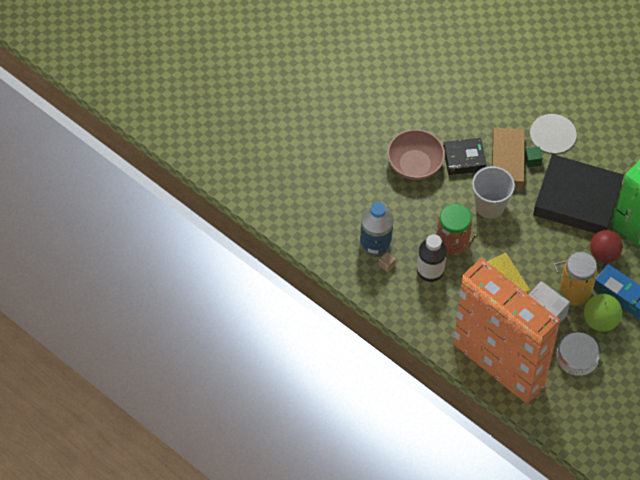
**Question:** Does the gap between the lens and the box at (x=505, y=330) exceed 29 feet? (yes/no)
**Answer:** no

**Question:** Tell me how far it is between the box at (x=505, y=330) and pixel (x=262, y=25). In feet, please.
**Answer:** 3.3 feet

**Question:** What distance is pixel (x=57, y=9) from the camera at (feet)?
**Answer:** 15.7 feet

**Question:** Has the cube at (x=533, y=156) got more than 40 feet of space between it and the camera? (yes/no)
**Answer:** no

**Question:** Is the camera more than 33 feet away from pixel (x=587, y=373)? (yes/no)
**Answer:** no

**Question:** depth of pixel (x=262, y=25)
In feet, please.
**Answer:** 15.7 feet

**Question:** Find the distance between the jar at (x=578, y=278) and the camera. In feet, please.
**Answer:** 14.2 feet

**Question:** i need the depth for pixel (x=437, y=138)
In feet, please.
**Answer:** 15.0 feet

